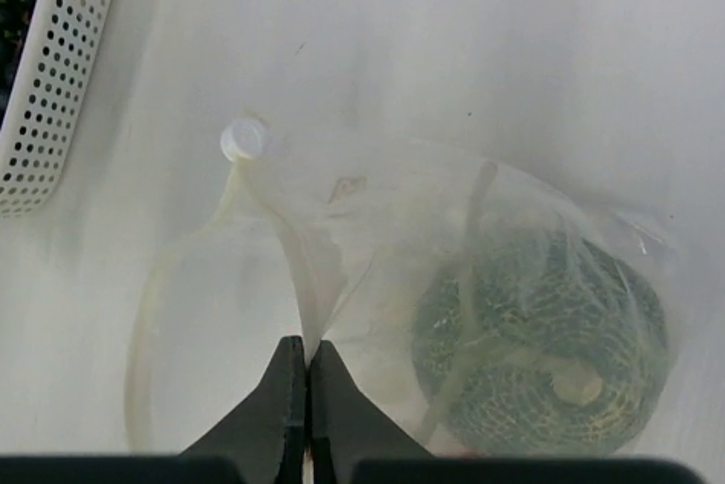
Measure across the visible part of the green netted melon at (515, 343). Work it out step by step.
Actual size: about 14.6 cm
Edge pixels: (413, 343), (667, 343)
Size in pixels = 667 - 413 = 254 px
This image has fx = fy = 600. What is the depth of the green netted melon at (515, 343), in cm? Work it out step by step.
Depth = focal length * actual size / size in pixels = 600 * 14.6 / 254 = 34.5 cm
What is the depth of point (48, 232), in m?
0.50
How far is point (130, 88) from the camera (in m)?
0.47
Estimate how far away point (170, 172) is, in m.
0.46
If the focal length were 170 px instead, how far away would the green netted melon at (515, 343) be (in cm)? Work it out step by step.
Depth = focal length * actual size / size in pixels = 170 * 14.6 / 254 = 9.8 cm
